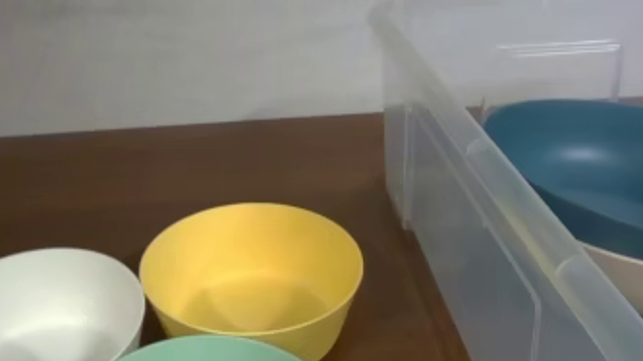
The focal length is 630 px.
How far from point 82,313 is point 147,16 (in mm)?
312

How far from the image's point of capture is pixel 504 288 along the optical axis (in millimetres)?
267

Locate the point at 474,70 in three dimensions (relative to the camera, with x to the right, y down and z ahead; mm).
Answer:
(107, -79, 480)

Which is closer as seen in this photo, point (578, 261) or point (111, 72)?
point (578, 261)

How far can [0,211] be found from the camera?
1.529 feet

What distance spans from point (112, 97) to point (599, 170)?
16.42 inches

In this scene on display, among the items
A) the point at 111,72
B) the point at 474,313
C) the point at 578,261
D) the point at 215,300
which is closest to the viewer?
the point at 578,261

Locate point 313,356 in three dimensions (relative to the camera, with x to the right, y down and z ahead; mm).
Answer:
(-5, 90, 321)

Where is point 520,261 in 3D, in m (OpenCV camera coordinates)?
(0.068, 0.029, 0.232)

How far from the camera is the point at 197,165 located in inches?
21.09

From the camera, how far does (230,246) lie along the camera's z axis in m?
0.387

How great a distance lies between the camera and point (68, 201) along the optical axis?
48.0 cm

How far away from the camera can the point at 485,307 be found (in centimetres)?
30.1

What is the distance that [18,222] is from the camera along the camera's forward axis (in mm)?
452

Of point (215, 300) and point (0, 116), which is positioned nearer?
point (215, 300)

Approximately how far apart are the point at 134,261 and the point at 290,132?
9.11 inches

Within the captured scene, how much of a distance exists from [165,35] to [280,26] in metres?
0.107

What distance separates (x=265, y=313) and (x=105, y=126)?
1.059 feet

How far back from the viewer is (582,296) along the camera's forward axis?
0.188 m

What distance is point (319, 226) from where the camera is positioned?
1.222 ft

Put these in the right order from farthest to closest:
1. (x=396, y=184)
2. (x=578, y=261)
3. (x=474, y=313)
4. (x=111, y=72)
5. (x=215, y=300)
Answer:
(x=111, y=72), (x=396, y=184), (x=215, y=300), (x=474, y=313), (x=578, y=261)

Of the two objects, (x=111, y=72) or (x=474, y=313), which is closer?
(x=474, y=313)

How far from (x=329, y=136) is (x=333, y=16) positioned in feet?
0.358
